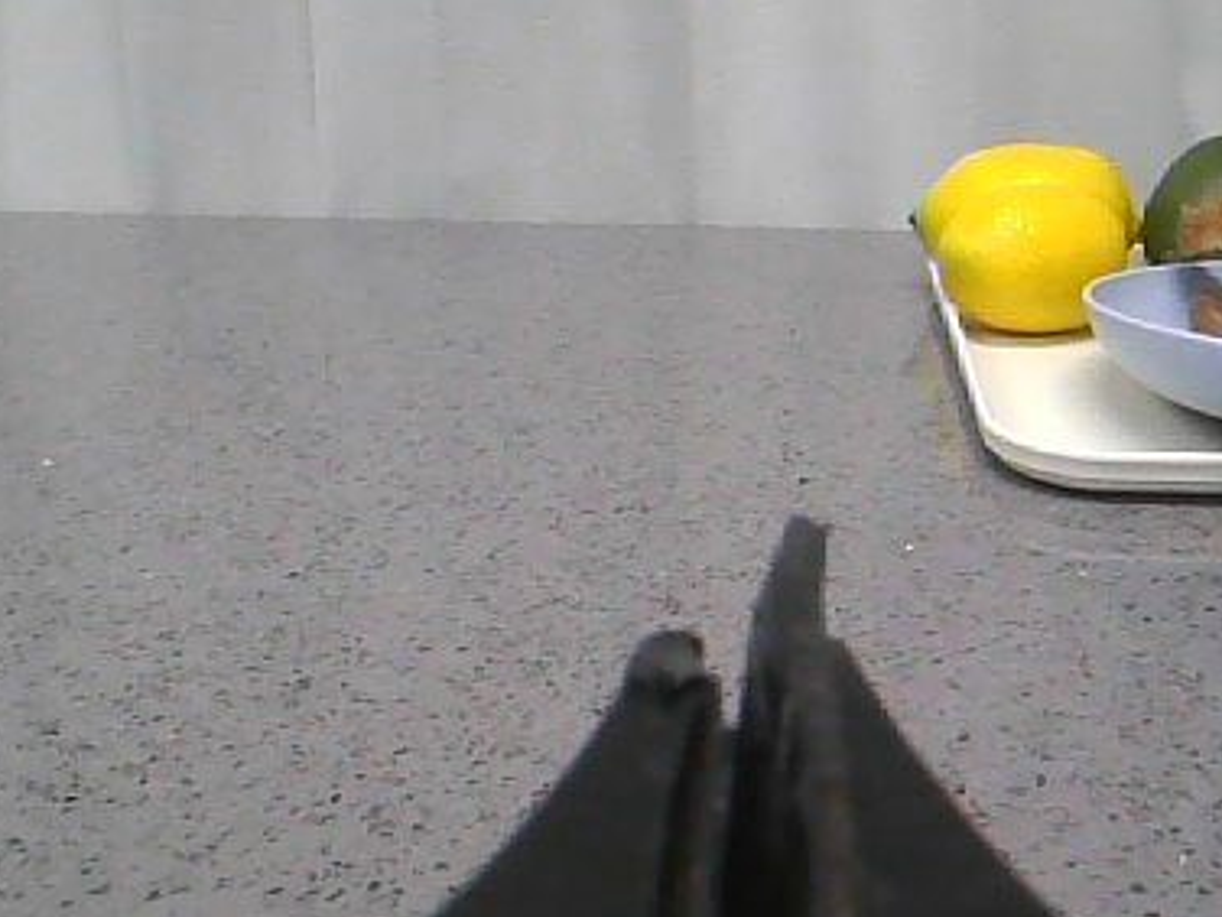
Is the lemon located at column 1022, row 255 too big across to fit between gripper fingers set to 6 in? No
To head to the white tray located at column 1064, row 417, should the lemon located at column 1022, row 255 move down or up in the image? Down
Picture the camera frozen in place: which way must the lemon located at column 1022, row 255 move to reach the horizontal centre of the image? Left
